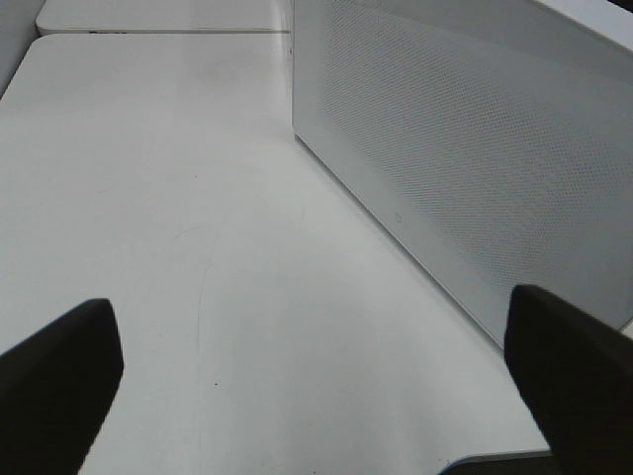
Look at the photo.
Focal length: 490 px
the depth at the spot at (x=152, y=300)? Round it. Approximately 0.41 m
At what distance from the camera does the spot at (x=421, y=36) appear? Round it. Approximately 0.32 m
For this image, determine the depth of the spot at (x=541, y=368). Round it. Approximately 0.11 m
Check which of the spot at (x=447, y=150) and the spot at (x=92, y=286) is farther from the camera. The spot at (x=92, y=286)
